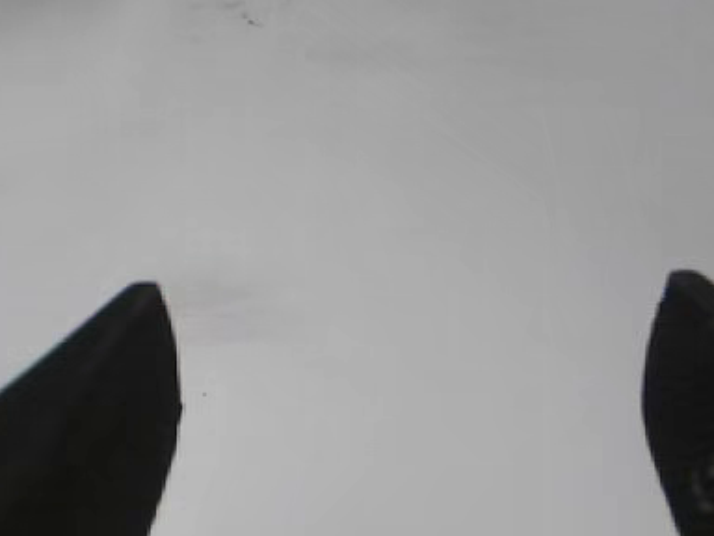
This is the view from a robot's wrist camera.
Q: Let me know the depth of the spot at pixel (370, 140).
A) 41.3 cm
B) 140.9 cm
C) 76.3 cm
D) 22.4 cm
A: A
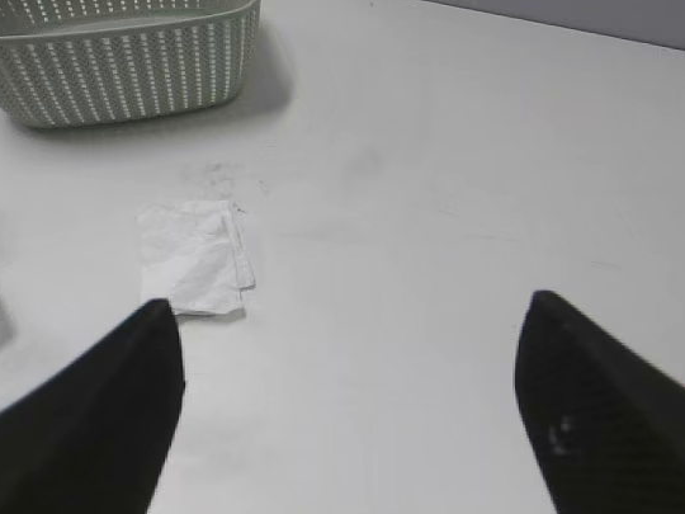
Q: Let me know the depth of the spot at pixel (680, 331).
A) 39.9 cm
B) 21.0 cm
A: A
